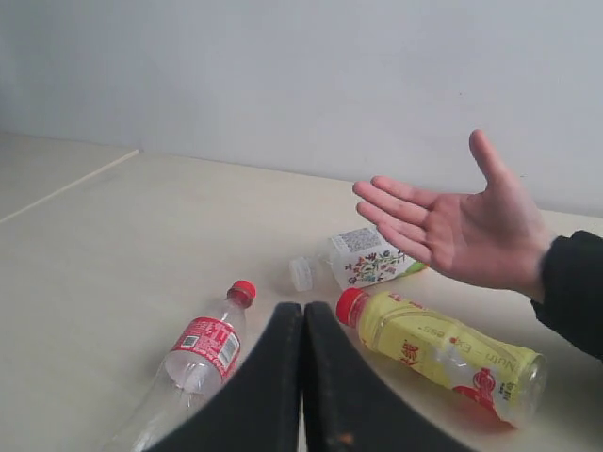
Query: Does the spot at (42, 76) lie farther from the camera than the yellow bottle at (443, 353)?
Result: yes
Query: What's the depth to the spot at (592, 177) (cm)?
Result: 65.4 centimeters
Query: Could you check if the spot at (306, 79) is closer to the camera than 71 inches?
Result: yes
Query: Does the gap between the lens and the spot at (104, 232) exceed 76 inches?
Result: no
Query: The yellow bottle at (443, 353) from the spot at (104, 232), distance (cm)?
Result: 60.9 centimeters
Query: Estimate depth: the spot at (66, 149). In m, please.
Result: 1.202 meters
